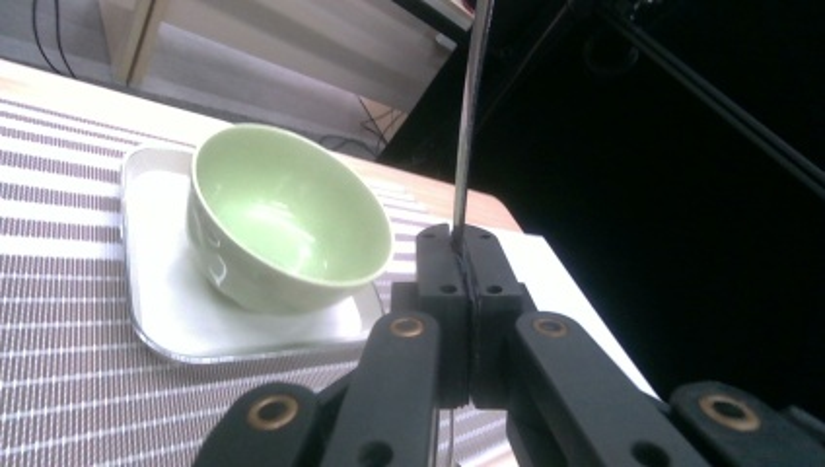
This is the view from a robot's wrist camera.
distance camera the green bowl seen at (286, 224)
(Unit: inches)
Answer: 11.6 in.
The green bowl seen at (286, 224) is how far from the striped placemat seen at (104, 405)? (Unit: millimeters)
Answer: 149 mm.
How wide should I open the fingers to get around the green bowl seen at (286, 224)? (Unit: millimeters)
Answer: 118 mm.
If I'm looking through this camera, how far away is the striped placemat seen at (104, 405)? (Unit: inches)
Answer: 6.9 in.
